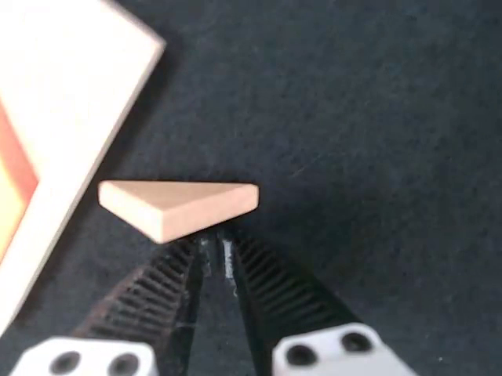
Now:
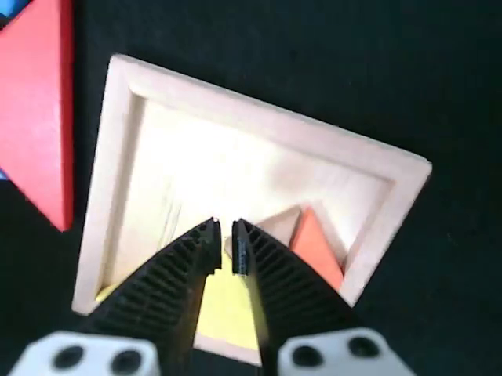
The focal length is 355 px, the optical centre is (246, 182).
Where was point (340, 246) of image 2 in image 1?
[37, 170]
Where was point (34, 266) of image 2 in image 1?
out of view
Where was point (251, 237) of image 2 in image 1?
on the gripper
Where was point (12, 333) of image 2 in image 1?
out of view
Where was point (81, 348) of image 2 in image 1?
on the gripper
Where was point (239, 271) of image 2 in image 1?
on the gripper
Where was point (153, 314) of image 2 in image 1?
on the gripper
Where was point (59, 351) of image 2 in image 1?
on the gripper
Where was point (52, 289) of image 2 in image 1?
out of view
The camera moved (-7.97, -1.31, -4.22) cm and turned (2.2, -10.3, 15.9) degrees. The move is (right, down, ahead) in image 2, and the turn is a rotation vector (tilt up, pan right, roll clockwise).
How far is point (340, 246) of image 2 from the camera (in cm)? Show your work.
Match in image 1: (37, 170)
Lens distortion: small
With the camera's turn undone = (37, 170) rotated by (-2.2, 10.3, -15.9) degrees = (120, 229)
Shift in x = 120 - 340 = -220 px
Pixels from centre = 120 - 246 = -126 px
Depth = (focal length * move right - pixels from centre * move ahead) / shift = (355 * (-7.97) - (-126) * (-4.22)) / (-220) = (-2829.35 - 531.72) / (-220) = -3361.07 / (-220) = 15.3 cm
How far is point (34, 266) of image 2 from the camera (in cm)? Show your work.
Match in image 1: out of view, so can't triangulate
Depth by eye: about 17.2 cm
